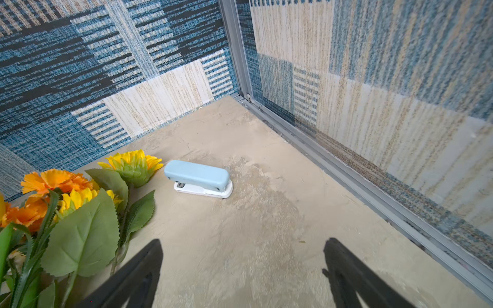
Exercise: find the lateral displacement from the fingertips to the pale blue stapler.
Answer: left 0.068m
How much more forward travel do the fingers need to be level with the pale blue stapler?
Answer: 0.153m
